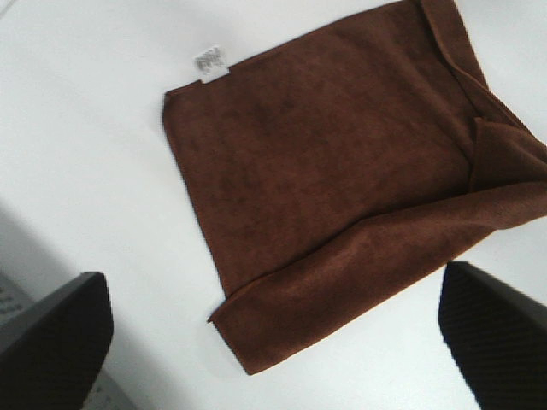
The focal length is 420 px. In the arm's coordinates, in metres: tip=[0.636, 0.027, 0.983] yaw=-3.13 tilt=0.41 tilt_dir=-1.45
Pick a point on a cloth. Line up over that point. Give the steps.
Cloth: at (355, 154)
Going straight down, the gripper lands at: (278, 235)
Gap right in the image ≈ 0.068 m
Gap up in the image ≈ 0.073 m
Image right, in the arm's axes = (cos(yaw), sin(yaw)) = (cos(-3.13), sin(-3.13)) = (-1.000, -0.012)
Image up, in the arm's axes = (-sin(yaw), cos(yaw)) = (0.012, -1.000)
Move = gap right * image right + gap up * image up = 0.068 * (-1.000, -0.012) + 0.073 * (0.012, -1.000) = (-0.067, -0.074) m
Goal = tip + move = (0.636, 0.027) + (-0.067, -0.074) = (0.569, -0.047) m
Distance to move = sqrt((-0.067)^2 + (-0.074)^2) = 0.100 m
Lined up to begin with (within 0.02 m)? 0.100 >= 0.02, so no
